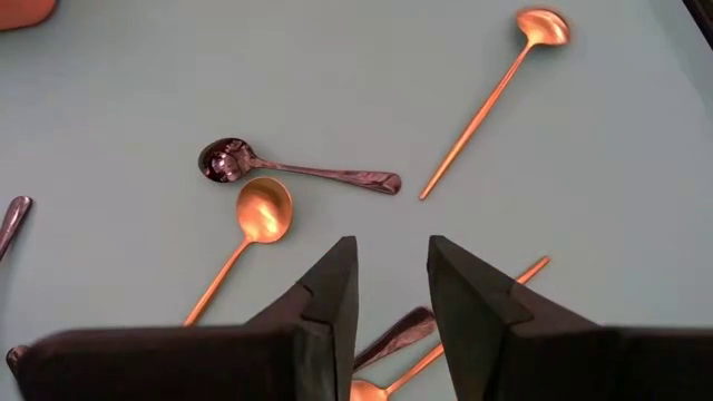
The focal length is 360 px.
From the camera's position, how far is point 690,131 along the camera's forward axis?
28.2 centimetres

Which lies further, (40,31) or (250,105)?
(40,31)

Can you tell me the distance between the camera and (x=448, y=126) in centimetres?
29.8

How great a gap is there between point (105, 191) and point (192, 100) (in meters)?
0.108

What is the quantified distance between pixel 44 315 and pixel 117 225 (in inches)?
3.49

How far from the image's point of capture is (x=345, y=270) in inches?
3.20

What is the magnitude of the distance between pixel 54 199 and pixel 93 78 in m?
0.118

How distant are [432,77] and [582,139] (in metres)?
0.130

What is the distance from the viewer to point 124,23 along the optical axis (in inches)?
13.64

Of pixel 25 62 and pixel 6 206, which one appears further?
pixel 25 62

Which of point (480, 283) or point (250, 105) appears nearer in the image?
point (480, 283)

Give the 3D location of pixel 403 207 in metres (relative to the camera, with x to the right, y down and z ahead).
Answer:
(0.037, 0.007, 0.286)

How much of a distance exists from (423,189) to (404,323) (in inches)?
4.04

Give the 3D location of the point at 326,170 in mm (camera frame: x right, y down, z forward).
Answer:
(-24, -23, 294)

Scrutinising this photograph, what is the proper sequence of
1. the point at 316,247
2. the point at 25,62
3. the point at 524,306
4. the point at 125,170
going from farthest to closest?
the point at 25,62 > the point at 125,170 > the point at 316,247 > the point at 524,306

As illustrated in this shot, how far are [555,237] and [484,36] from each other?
0.181 meters

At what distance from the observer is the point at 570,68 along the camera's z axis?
30.1 cm

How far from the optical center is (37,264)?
0.976ft

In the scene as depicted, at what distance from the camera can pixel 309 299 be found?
6.8 centimetres

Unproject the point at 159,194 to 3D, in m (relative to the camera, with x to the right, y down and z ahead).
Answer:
(-0.167, -0.004, 0.304)

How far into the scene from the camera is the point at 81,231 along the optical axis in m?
0.301

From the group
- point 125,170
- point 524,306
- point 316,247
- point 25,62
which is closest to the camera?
point 524,306

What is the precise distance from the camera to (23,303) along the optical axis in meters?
0.291
